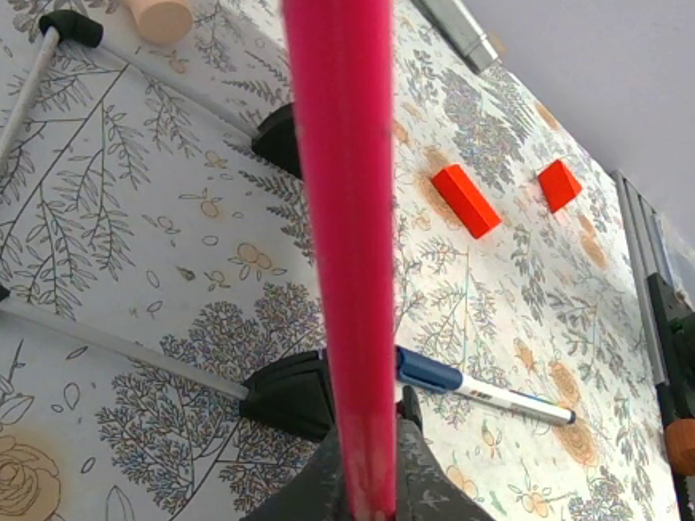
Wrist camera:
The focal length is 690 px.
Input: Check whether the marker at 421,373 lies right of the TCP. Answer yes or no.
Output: Yes.
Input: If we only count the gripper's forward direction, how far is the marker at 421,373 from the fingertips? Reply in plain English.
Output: I'd say 111 mm.
